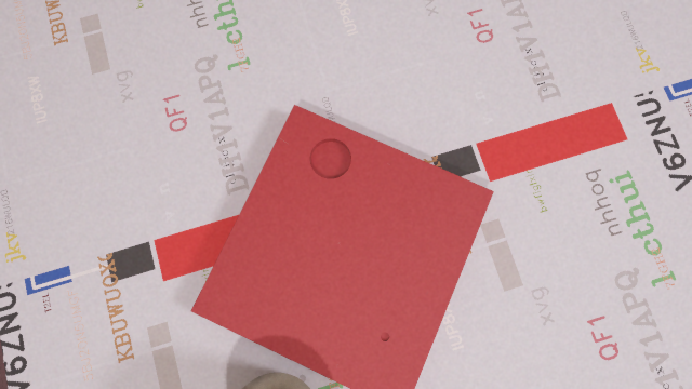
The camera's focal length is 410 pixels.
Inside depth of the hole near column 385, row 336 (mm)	3 mm
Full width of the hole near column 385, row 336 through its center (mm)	6 mm
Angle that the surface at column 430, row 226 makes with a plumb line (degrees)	90°
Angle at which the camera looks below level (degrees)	80°
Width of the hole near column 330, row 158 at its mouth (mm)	31 mm
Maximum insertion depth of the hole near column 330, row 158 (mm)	8 mm
